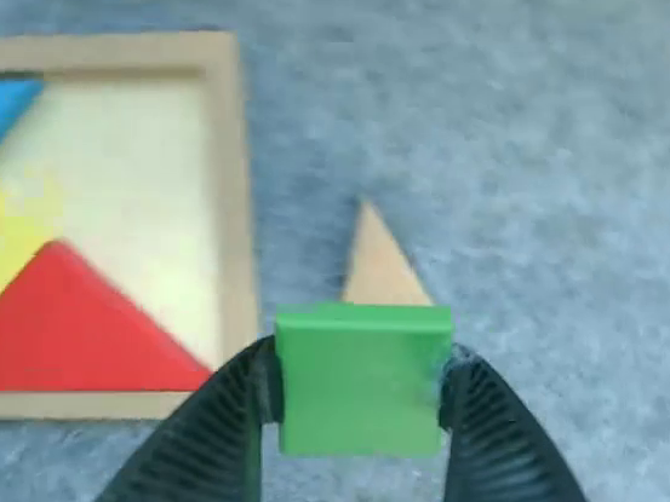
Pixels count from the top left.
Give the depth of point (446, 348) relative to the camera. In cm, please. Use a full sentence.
The estimated depth of point (446, 348) from the camera is 11.3 cm.
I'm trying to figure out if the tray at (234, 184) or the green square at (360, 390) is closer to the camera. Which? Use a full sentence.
Of the tray at (234, 184) and the green square at (360, 390), the lower depth value goes to the green square.
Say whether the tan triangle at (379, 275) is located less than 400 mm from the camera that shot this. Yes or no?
Yes
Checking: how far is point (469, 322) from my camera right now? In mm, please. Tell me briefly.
The range from the camera to point (469, 322) is 178 mm.
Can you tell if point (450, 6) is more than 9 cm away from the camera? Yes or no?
Yes
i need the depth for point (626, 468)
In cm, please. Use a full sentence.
From the viewpoint of this photo, point (626, 468) is 18.1 cm away.
